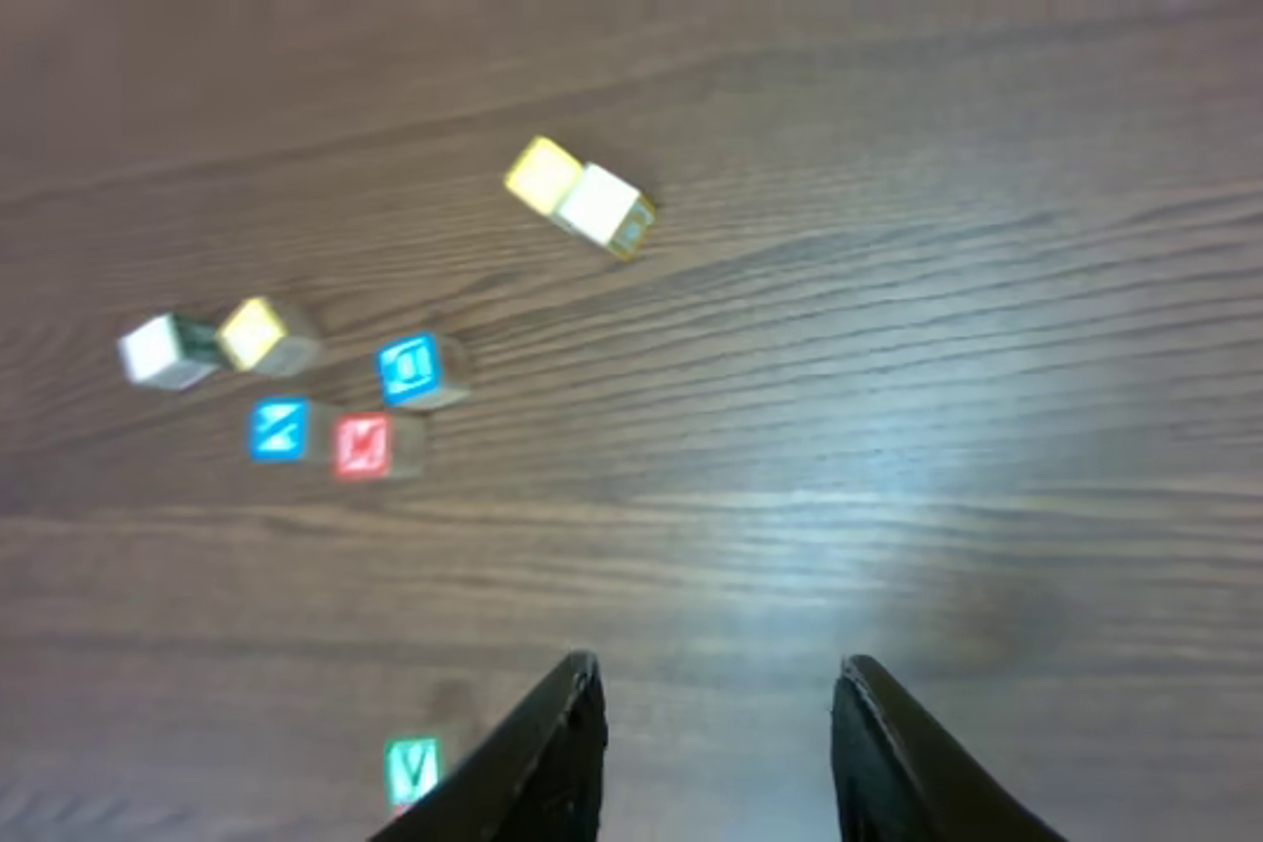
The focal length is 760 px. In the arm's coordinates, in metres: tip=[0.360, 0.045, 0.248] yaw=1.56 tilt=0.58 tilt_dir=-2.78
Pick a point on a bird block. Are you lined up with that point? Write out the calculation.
Bird block: at (171, 354)
Spot straight below the gripper: (848, 555)
Error right in the picture ~ -0.366 m
Error up in the picture ~ 0.104 m
Picture right, in the arm's axes = (cos(yaw), sin(yaw)) = (cos(1.56), sin(1.56)) = (0.011, 1.000)
Picture up, in the arm's axes = (-sin(yaw), cos(yaw)) = (-1.000, 0.011)
Move = error right * picture right + error up * picture up = -0.366 * (0.011, 1.000) + 0.104 * (-1.000, 0.011) = (-0.108, -0.365) m
Goal = tip + move = (0.360, 0.045) + (-0.108, -0.365) = (0.252, -0.320) m
Length of the move = sqrt((-0.108)**2 + (-0.365)**2) = 0.381 m
Lined up (within 0.02 m)? 0.381 >= 0.02, so no
